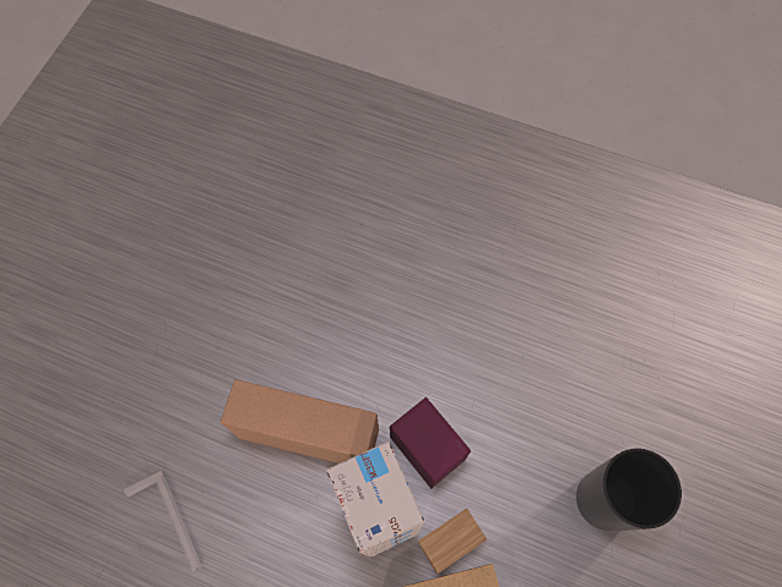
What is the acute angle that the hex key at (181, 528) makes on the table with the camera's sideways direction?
61 deg

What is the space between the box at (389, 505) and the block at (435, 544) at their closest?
4 millimetres

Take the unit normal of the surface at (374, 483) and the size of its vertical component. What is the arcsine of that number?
90 deg

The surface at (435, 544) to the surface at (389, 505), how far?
151 millimetres

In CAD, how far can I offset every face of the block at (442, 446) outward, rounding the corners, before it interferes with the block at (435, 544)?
27 millimetres

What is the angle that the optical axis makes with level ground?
68 deg

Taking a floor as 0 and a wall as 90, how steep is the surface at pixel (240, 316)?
0 deg

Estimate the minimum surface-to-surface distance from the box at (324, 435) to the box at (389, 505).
13 millimetres

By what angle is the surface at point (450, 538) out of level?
0 deg

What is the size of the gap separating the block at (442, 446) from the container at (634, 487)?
89 millimetres

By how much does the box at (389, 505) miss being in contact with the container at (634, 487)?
126 millimetres

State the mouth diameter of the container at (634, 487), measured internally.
48 millimetres

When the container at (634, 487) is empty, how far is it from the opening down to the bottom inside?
85 millimetres

